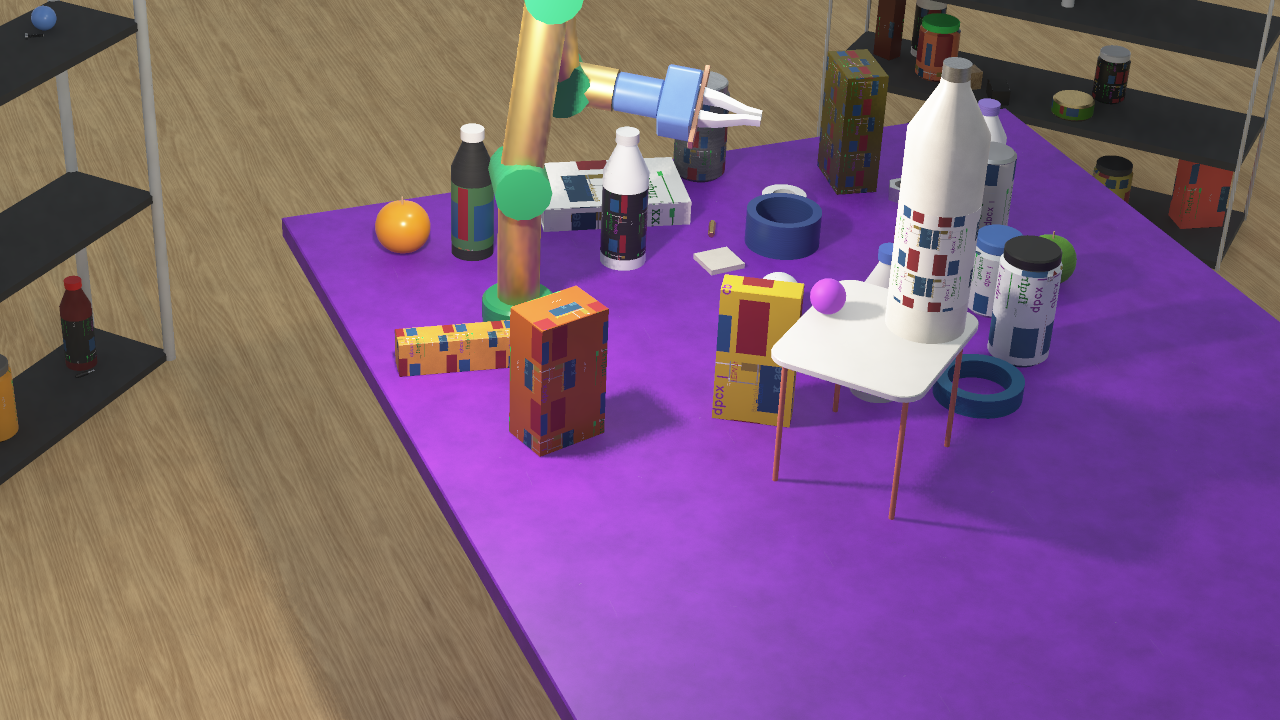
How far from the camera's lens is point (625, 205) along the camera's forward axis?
275.0cm

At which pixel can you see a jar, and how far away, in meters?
(1025, 300), 2.578 meters

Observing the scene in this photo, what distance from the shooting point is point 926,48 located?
14.717 ft

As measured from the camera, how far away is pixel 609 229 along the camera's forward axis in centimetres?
277.5

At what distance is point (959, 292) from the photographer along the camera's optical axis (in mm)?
2321

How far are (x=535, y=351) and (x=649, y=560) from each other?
27.0cm

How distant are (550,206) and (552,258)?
0.289ft

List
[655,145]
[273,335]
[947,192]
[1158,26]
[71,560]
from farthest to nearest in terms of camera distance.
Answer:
[655,145] > [1158,26] > [273,335] > [71,560] > [947,192]

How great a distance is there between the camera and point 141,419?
3739mm

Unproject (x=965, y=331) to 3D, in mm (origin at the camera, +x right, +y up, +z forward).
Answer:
(357, 31, 2370)

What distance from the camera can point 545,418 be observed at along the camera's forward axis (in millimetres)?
2402

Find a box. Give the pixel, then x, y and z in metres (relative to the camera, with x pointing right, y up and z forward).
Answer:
[749,349], at (0.124, 0.012, 2.452)

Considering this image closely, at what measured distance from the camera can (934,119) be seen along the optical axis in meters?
2.227

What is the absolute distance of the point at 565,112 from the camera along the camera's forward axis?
8.512 ft

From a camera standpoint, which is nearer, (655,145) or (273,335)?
(273,335)

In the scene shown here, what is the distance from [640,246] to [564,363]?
0.445 meters

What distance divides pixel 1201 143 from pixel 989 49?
1.051 metres

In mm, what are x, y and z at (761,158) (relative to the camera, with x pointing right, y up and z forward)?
(174, 289, 3097)

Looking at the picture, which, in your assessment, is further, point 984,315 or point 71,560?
point 71,560
